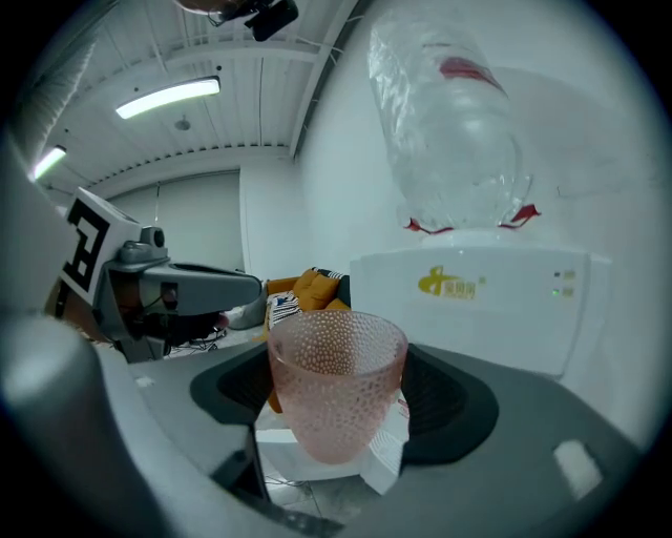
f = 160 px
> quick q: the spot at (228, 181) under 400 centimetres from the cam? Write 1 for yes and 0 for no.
1
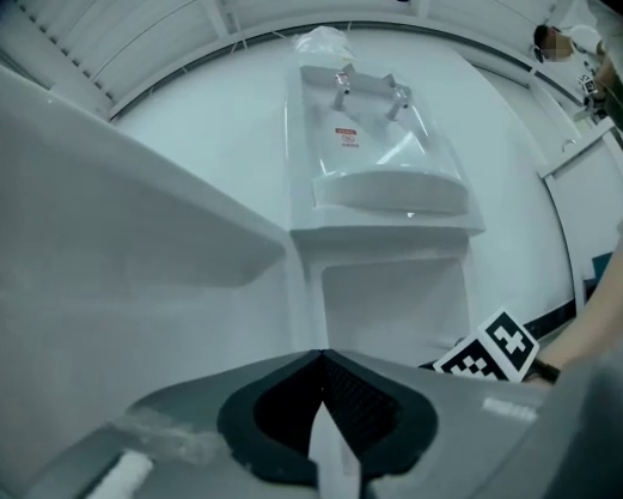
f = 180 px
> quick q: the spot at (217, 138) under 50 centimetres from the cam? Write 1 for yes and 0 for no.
0
